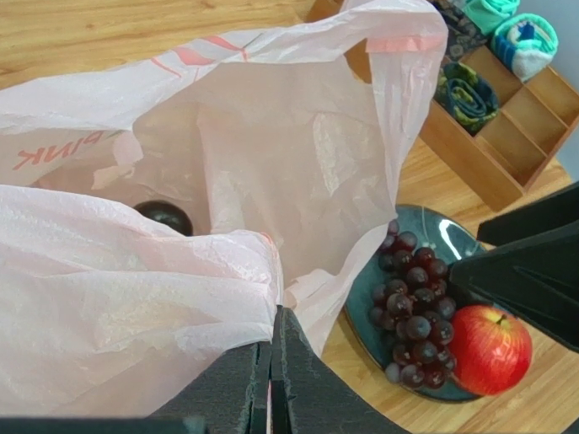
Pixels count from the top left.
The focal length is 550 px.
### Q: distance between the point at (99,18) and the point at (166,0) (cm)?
About 9.0 cm.

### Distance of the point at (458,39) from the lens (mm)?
About 727 mm.

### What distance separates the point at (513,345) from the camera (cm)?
About 47.6 cm.

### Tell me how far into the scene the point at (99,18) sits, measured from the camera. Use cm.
About 58.6 cm.

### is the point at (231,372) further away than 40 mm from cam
Yes.

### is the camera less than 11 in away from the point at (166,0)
No.

